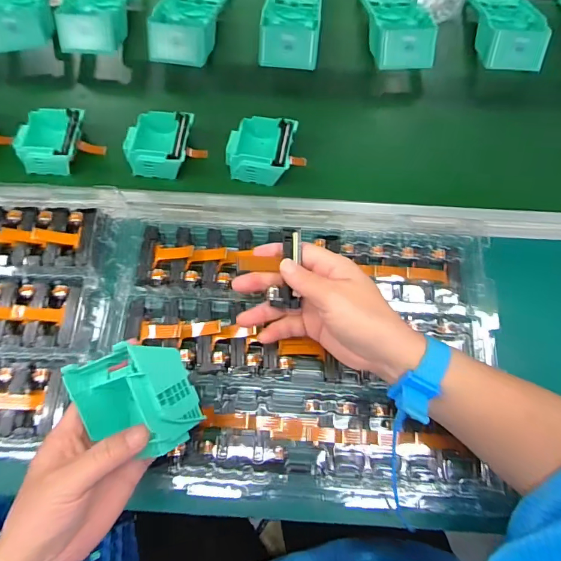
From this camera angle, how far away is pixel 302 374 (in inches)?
15.21

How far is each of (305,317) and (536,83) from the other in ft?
1.99

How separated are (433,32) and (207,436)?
0.59m

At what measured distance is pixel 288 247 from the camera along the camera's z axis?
1.093 ft

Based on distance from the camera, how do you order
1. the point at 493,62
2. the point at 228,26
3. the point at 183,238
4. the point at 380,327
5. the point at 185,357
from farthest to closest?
the point at 228,26
the point at 493,62
the point at 183,238
the point at 185,357
the point at 380,327

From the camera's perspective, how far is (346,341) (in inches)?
11.78

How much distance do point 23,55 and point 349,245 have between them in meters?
0.56

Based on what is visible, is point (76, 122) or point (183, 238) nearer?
point (183, 238)

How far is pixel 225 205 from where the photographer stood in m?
0.47

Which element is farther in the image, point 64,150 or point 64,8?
point 64,8

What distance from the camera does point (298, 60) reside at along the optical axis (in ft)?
1.79

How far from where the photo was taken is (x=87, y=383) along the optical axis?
0.29 metres

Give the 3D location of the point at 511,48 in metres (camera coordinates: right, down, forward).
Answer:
(0.316, -0.317, 0.546)

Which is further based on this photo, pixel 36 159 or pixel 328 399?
pixel 36 159

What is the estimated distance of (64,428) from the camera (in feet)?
0.90

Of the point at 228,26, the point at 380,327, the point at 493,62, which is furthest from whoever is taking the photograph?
the point at 228,26

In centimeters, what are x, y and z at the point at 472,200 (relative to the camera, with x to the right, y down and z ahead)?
(36.3, -15.1, 75.3)

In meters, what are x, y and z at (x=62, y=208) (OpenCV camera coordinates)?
(-0.240, -0.079, 0.439)

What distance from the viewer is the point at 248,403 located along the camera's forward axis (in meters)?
0.38

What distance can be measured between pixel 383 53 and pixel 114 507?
60.4cm

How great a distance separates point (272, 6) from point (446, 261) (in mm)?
473

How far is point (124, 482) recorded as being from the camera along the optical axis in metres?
0.29
